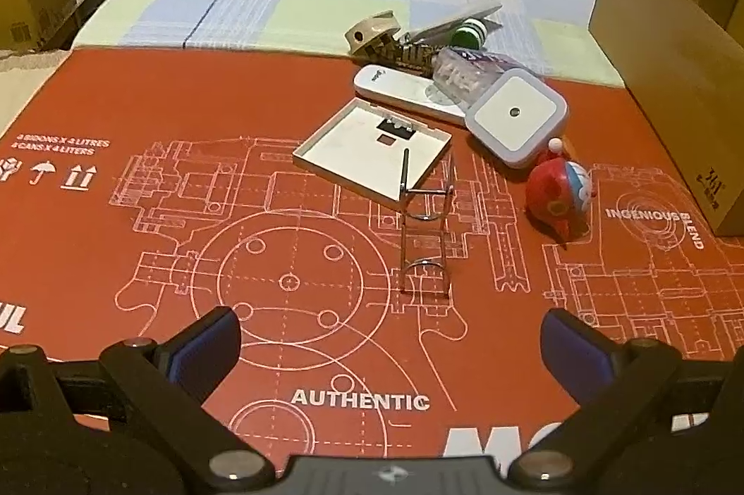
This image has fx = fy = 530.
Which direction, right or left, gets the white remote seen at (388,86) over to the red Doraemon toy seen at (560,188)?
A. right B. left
A
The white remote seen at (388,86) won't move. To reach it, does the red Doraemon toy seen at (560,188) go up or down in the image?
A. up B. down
A
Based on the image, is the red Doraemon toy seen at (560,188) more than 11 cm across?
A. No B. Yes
A
